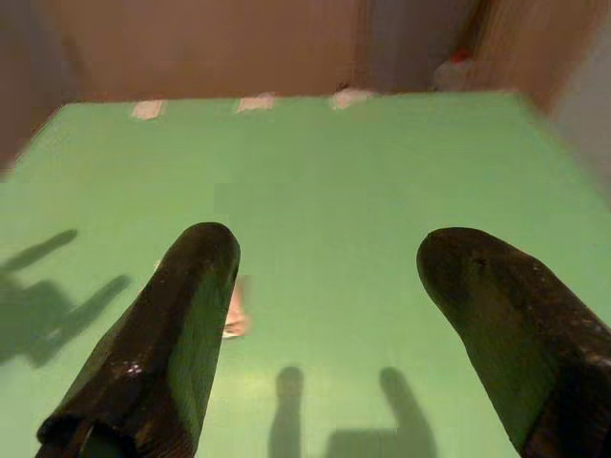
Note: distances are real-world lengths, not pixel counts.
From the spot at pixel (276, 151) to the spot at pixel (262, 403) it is 29.2 cm.
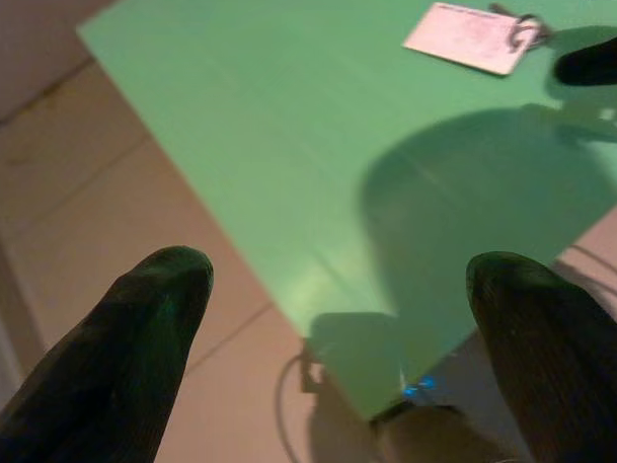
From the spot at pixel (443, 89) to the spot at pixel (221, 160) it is 17.0 cm.
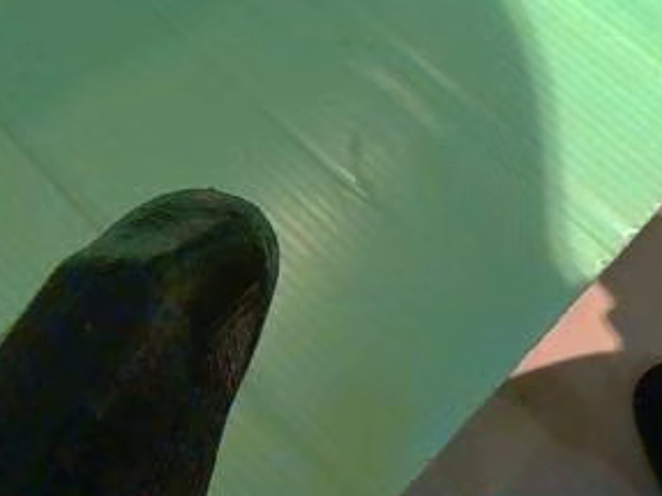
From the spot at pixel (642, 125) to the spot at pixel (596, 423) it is 54.7 cm.
